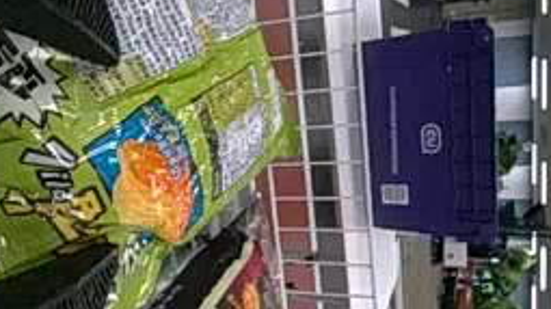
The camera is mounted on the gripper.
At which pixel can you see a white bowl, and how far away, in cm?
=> I can't spot any white bowl.
Find a purple crate and give the pixel.
=> 431,182
